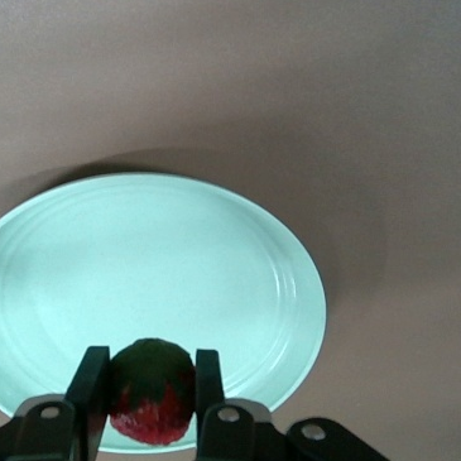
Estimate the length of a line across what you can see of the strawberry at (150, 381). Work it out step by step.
True size ≈ 3.2 cm
Edges: (150, 339), (150, 445)
Size in pixels = 445 - 339 = 106 px
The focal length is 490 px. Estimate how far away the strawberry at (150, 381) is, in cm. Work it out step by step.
Distance from the camera = focal length * true size / size in pixels = 490 * 3.2 / 106 = 14.8 cm
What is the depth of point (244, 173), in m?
0.243
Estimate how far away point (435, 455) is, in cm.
37.1
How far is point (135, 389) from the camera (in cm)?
15.1
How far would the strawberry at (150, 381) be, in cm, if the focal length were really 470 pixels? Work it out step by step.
Distance from the camera = focal length * true size / size in pixels = 470 * 3.2 / 106 = 14.2 cm
